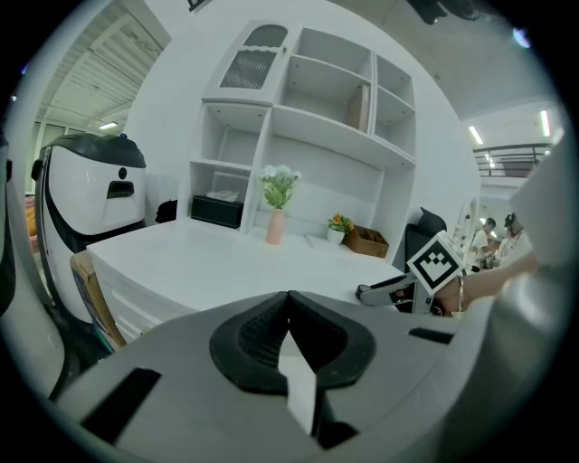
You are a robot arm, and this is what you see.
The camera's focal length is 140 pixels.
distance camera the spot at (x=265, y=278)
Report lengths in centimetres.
27.3

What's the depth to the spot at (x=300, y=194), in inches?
28.5

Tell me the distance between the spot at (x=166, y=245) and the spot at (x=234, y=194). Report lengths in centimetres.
35.3

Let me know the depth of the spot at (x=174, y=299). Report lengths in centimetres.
14.8

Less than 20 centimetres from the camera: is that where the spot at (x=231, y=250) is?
No

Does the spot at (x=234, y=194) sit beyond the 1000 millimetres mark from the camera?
No

